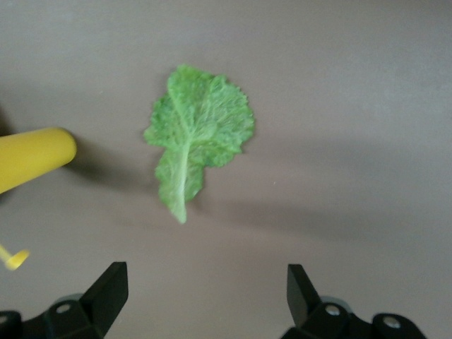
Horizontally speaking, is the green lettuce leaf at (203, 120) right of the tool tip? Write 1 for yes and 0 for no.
0
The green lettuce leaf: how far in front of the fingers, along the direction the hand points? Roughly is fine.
~16 cm.
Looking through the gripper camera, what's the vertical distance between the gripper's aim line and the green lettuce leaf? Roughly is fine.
10 cm up.
